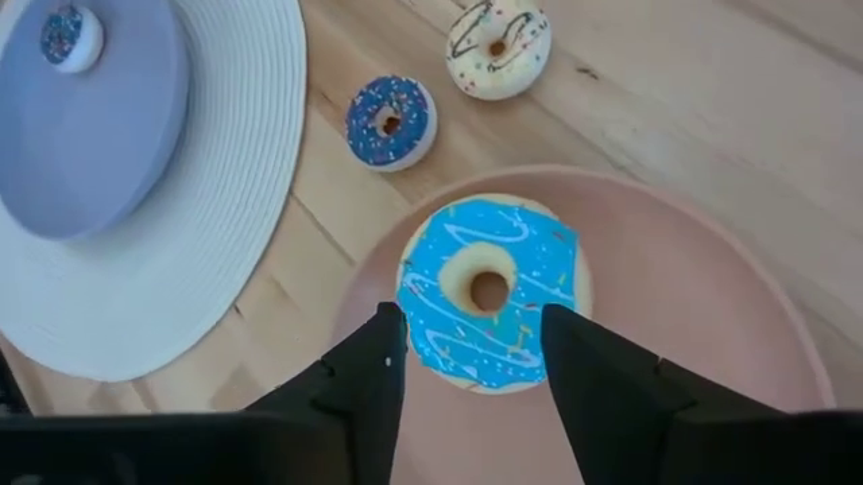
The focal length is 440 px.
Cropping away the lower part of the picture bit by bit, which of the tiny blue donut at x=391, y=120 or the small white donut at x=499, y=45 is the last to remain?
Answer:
the small white donut
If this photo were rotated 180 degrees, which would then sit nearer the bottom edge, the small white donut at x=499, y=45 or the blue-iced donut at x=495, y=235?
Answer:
the small white donut
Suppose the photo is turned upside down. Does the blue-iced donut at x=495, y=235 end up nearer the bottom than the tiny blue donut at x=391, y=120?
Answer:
no
